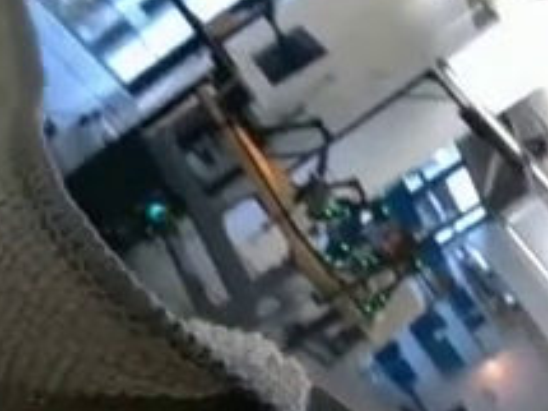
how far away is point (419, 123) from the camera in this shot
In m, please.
4.699 m
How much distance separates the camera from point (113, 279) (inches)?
4.1 in
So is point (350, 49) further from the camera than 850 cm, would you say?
no
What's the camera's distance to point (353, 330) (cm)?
397.9 cm
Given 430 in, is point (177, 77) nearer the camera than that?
yes
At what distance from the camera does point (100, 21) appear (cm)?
491.9 cm
